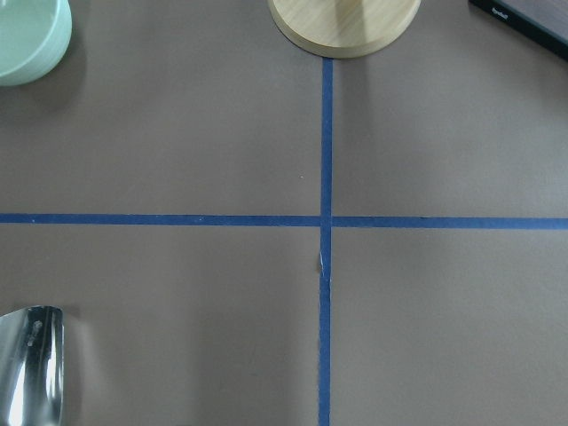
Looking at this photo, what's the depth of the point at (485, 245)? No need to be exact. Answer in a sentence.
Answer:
The camera is 36 centimetres from the point at (485, 245).
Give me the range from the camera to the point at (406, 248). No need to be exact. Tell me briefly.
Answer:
Approximately 37 centimetres.
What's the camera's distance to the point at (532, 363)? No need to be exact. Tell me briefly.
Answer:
Close to 35 centimetres.
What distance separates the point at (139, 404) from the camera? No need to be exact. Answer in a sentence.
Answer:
I'd estimate 38 centimetres.
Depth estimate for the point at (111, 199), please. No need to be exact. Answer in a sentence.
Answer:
Its depth is about 40 centimetres.
